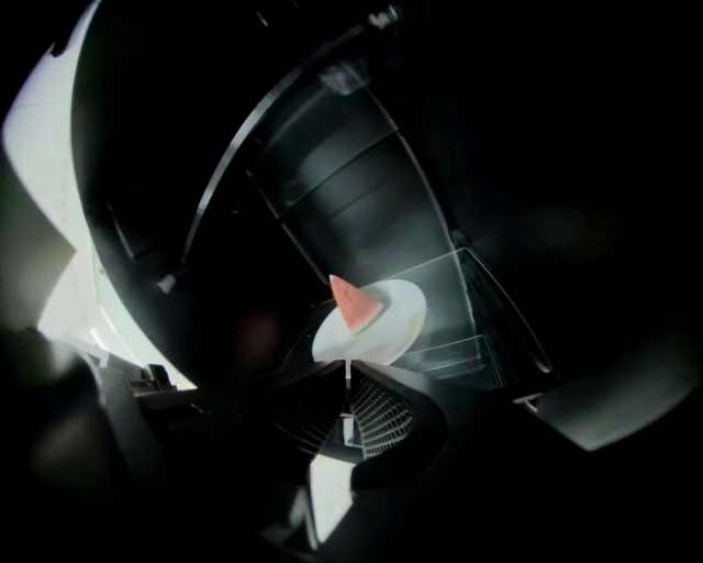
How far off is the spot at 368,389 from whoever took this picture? 8.3 centimetres
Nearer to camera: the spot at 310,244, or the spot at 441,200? The spot at 441,200
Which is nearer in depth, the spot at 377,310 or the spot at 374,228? The spot at 377,310
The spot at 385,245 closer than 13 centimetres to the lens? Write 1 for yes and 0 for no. 0
